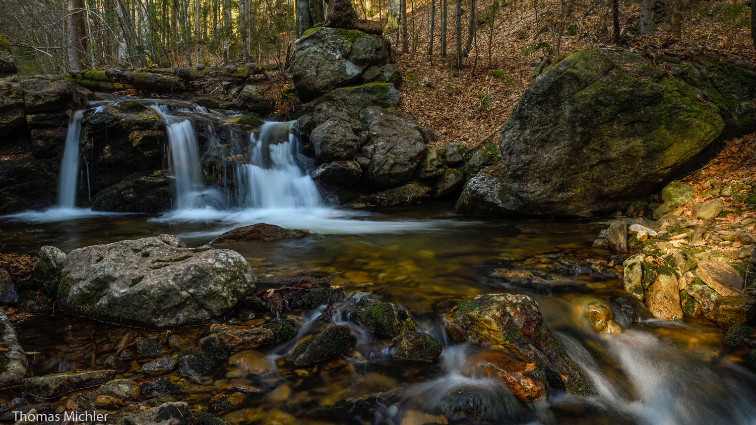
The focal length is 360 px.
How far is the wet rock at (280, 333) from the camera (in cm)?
350.4
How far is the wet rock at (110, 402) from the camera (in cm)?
246.7
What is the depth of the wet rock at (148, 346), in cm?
316.2
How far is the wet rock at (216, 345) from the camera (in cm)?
318.9
